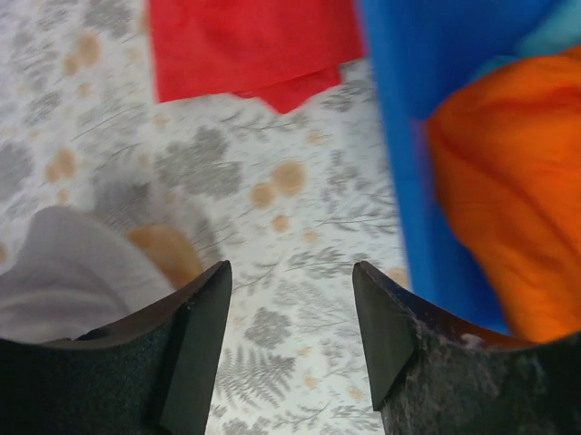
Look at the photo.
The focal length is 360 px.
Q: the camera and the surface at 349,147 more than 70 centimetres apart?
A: Nope.
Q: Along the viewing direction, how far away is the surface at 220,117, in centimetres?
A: It's 41.7 centimetres away.
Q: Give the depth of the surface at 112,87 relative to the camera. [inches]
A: 18.4 inches.
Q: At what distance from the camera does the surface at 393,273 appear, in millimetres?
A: It's 379 millimetres away.
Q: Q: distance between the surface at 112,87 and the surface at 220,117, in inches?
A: Somewhere around 6.8 inches.
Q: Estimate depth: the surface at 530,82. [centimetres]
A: It's about 25.0 centimetres away.
